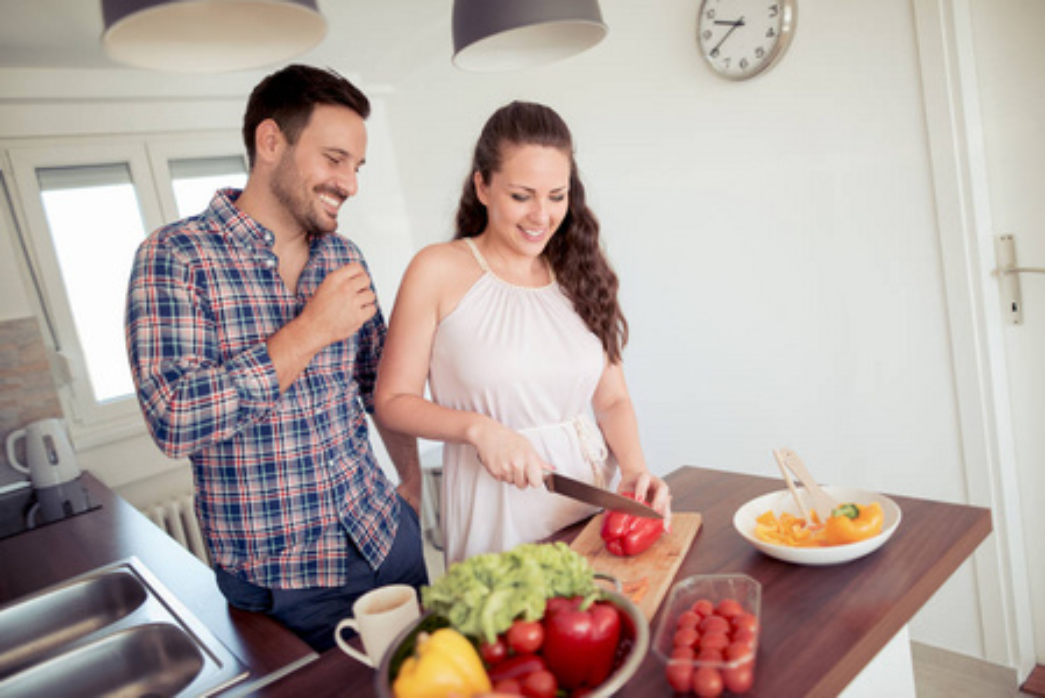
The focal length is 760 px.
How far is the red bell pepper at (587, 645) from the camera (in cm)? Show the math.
Edges: (575, 599), (575, 691)
True size ≈ 10.1 cm
Apparent size = 691 - 599 = 92 px
Distance = focal length · true size / apparent size = 760 · 10.1 / 92 = 83.4 cm
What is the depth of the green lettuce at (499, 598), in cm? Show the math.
Edges: (438, 616), (585, 557)
True size ≈ 18.3 cm
Apparent size = √((585 - 438)² + (616 - 557)²) = 158 px
Distance = focal length · true size / apparent size = 760 · 18.3 / 158 = 88.0 cm
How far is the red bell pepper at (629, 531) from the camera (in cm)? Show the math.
Edges: (601, 532), (664, 531)
True size ≈ 10.8 cm
Apparent size = √((664 - 601)² + (532 - 531)²) = 63 px
Distance = focal length · true size / apparent size = 760 · 10.8 / 63 = 130.3 cm
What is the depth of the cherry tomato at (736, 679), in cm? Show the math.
Edges: (740, 663), (740, 694)
True size ≈ 3.6 cm
Apparent size = 694 - 663 = 31 px
Distance = focal length · true size / apparent size = 760 · 3.6 / 31 = 88.3 cm
